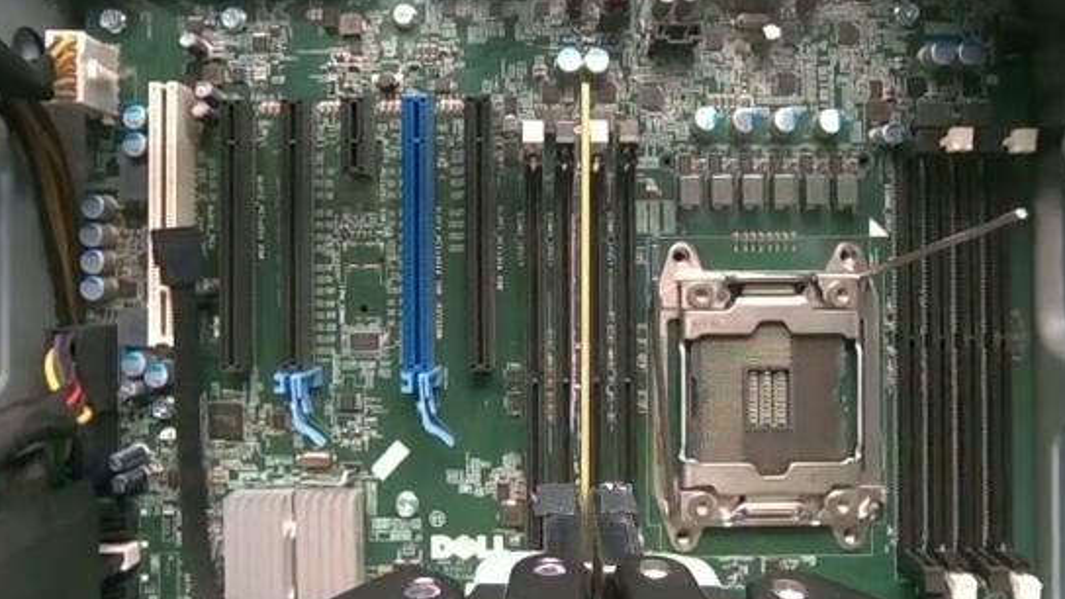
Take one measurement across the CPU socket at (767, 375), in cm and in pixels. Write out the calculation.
Actual span ≈ 8.3 cm
Edges: (767, 273), (767, 525)
Apparent span = 525 − 273 = 252 px
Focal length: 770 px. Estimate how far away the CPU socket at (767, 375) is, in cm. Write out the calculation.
Distance = focal length × actual span / apparent span = 770 × 8.3 / 252 = 25.4 cm
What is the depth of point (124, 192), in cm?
25.7
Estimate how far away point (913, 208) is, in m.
0.256
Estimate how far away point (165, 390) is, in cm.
25.9
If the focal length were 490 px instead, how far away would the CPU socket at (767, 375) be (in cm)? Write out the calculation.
Distance = focal length × actual span / apparent span = 490 × 8.3 / 252 = 16.1 cm
